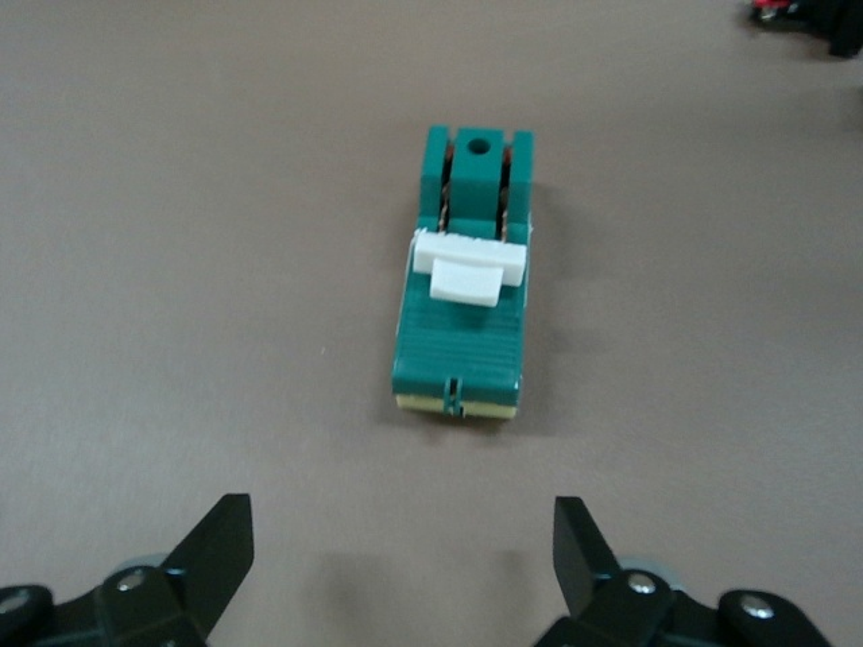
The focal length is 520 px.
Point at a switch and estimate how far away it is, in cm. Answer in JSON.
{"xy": [461, 274], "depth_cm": 17.3}
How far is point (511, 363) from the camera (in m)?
0.17
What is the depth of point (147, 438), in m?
0.20
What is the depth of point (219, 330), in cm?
21.6
